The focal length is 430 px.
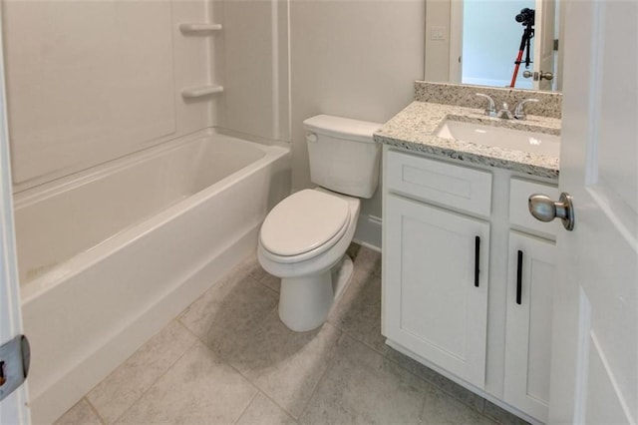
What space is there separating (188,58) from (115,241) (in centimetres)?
137

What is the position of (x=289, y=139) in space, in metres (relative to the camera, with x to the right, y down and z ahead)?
(-0.17, -0.43, 2.54)

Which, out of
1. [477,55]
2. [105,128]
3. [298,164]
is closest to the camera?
[477,55]

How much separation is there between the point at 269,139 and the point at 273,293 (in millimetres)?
969

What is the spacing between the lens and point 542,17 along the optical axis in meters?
1.57

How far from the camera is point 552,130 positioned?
4.72 feet

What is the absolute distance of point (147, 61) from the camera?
2299 mm

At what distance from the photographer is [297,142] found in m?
2.52

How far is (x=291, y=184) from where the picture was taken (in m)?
2.63

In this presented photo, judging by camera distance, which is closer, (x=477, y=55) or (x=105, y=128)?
(x=477, y=55)

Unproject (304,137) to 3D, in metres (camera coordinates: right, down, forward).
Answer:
(-0.08, -0.43, 2.48)

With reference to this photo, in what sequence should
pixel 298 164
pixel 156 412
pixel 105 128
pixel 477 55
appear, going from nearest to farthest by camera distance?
pixel 156 412, pixel 477 55, pixel 105 128, pixel 298 164

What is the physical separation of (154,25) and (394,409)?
86.3 inches

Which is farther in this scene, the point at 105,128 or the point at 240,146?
the point at 240,146

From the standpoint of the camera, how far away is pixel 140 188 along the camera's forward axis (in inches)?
92.5

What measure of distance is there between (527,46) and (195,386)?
1774 millimetres

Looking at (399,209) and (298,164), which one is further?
(298,164)

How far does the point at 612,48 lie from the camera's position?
0.55 metres

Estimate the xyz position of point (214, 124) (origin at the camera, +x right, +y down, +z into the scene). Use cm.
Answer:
(-68, -57, 279)

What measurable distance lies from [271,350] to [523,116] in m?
1.34

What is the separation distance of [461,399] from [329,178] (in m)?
1.10

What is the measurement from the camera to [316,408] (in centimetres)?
149

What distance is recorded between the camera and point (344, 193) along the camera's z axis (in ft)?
6.78
